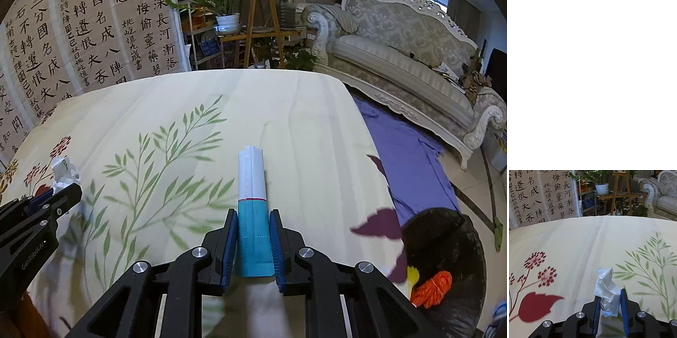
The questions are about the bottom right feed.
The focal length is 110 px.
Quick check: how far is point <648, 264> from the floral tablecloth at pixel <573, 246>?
approx. 15.4 centimetres
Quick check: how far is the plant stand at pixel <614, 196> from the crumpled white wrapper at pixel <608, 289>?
approx. 125.1 centimetres
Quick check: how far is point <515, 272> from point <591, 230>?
approx. 20.7 centimetres
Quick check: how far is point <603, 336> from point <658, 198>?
approx. 171.6 centimetres
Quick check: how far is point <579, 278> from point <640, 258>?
approx. 11.0 centimetres
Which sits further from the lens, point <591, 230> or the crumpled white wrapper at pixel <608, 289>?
point <591, 230>
